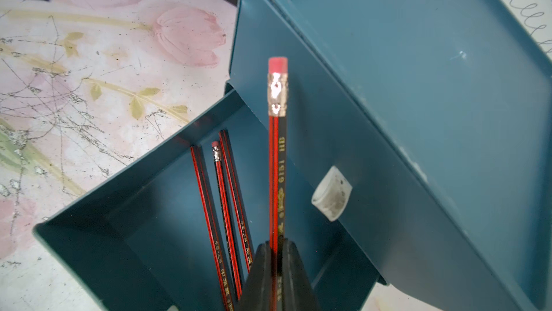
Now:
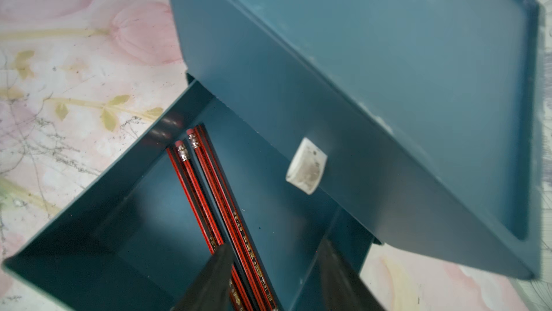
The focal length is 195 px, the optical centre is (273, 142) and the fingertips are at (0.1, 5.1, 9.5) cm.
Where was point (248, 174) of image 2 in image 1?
[261, 186]
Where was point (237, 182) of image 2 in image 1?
[249, 192]
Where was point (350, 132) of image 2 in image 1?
[382, 170]
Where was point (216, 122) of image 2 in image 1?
[239, 130]
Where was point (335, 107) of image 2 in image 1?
[374, 145]
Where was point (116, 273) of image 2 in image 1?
[122, 259]
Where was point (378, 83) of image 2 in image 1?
[415, 131]
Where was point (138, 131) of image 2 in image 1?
[161, 124]
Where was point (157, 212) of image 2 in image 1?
[170, 206]
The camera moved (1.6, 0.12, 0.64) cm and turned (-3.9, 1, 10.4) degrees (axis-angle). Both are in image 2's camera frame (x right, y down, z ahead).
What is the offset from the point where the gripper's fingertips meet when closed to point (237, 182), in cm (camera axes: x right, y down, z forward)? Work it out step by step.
Match in image 1: (249, 192)
Lens distortion: small
Corrected for the turn = (249, 192) rotated by (3.9, -1, -10.4) degrees = (254, 182)
Disparity in x = 254 - 237 = 17 px
Pixels from centre = 254 - 273 = -19 px
Depth = (focal length * move right - pixels from centre * move ahead) / disparity = (195 * 1.6 - (-19) * 0.64) / 17 = (312 - (-12.16)) / 17 = 324.16 / 17 = 19.1 cm
Right of the camera ~ -3.6 cm
Down from the camera ~ 3.7 cm
Offset = (right, down, depth) - fingertips = (-3.6, 3.7, 19.1) - (0.1, 5.1, 9.5) = (-3.7, -1.4, 9.6) cm
Between the fingers? no
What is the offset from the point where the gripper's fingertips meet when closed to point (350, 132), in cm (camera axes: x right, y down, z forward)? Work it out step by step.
Match in image 1: (382, 170)
Lens distortion: small
Corrected for the turn = (382, 170) rotated by (3.9, -1, -10.4) degrees = (379, 137)
Disparity in x = 379 - 350 = 29 px
Pixels from centre = 379 - 273 = 106 px
Depth = (focal length * move right - pixels from centre * move ahead) / disparity = (195 * 1.6 - 106 * 0.64) / 29 = (312 - 67.84) / 29 = 244.16 / 29 = 8.4 cm
Right of the camera = (x - centre x) * depth / focal length = (350 - 273) * 8.4 / 195 = 3.3 cm
Down from the camera = (y - centre y) * depth / focal length = (132 - 142) * 8.4 / 195 = -0.4 cm
Offset = (right, down, depth) - fingertips = (3.3, -0.4, 8.4) - (0.1, 5.1, 9.5) = (3.2, -5.5, -1.1) cm
Between the fingers? no
